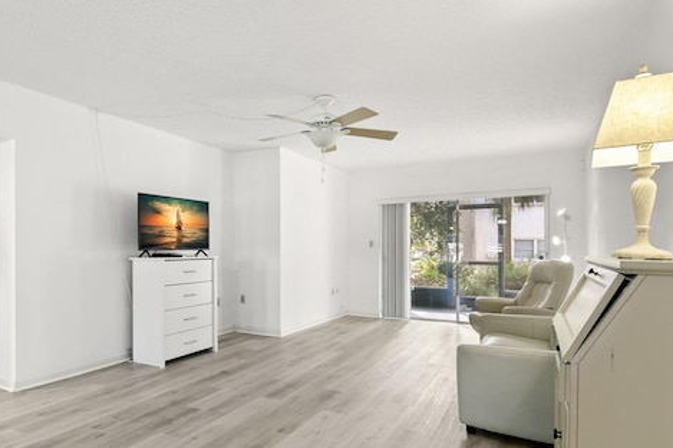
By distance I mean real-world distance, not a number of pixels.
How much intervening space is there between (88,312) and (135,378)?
0.80 meters

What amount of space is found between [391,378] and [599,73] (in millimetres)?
2910

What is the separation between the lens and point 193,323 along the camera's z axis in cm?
433

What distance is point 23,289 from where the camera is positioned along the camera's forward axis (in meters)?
3.25

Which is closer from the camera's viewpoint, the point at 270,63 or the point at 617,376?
the point at 617,376

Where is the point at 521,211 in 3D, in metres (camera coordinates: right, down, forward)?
(2.67, -0.17, 6.34)

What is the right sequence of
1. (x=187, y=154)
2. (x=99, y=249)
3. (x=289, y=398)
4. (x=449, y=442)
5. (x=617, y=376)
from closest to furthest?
1. (x=617, y=376)
2. (x=449, y=442)
3. (x=289, y=398)
4. (x=99, y=249)
5. (x=187, y=154)

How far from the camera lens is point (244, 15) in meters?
2.32

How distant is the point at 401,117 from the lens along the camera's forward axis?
422 cm

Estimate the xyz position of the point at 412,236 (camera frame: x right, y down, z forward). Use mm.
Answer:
(1252, 215, 7168)

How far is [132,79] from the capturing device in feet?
10.3

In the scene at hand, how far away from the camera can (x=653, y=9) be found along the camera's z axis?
7.75 feet

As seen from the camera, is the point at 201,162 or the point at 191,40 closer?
the point at 191,40

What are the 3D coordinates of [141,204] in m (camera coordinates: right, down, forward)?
(-1.98, -0.19, 4.09)

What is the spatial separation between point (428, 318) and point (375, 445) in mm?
4517

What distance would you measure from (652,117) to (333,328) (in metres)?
4.95

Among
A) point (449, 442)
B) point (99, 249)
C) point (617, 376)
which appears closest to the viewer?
point (617, 376)

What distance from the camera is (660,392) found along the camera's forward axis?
1254 mm

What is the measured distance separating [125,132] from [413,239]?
473 cm

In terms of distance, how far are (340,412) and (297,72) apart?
2469mm

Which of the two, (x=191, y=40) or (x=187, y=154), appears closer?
(x=191, y=40)

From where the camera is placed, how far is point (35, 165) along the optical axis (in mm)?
3397

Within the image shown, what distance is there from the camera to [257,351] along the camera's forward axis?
4598 mm
